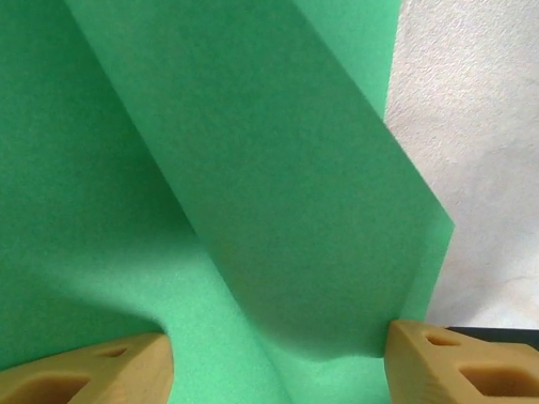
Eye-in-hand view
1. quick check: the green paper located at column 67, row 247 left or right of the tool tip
Left.
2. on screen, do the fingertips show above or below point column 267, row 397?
Above.
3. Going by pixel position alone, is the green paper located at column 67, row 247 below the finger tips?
No.
